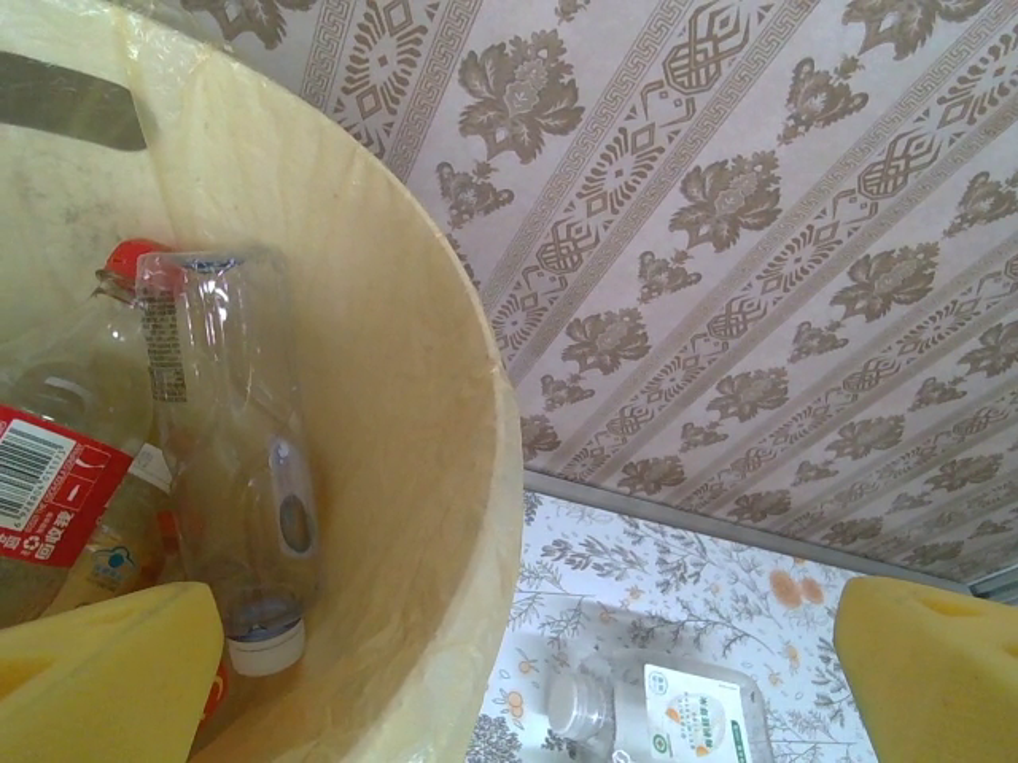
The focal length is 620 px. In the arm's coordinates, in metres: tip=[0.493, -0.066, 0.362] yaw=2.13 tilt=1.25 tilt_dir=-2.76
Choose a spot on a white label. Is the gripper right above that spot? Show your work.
White label: at (676, 706)
Going straight down, the gripper lands at: (424, 691)
Error right in the picture ≈ 0.269 m
Error up in the picture ≈ 0.090 m, after correcting for the viewing angle (in raw pixels, the point is below the landing spot)
Picture right, in the arm's axes = (cos(yaw), sin(yaw)) = (cos(2.13), sin(2.13)) = (-0.531, 0.848)
Picture up, in the arm's axes = (-sin(yaw), cos(yaw)) = (-0.848, -0.531)
Move = error right × picture right + error up × picture up = 0.269 × (-0.531, 0.848) + 0.090 × (-0.848, -0.531) = (-0.219, 0.180) m
New position = tip + move = (0.493, -0.066) + (-0.219, 0.180) = (0.274, 0.114) m
Length of the move = √((-0.219)² + 0.180²) = 0.283 m
Lined up (within 0.02 m)? 0.283 ≥ 0.02, so no
